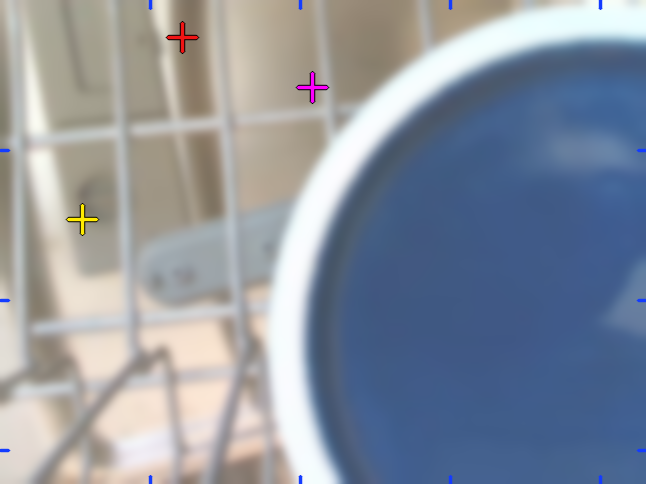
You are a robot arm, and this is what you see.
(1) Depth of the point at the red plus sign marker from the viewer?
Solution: around 0.43m
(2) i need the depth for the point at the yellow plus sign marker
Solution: around 0.40m
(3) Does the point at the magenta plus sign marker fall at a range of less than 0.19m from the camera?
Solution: no
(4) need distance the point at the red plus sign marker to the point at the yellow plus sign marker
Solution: around 0.14m
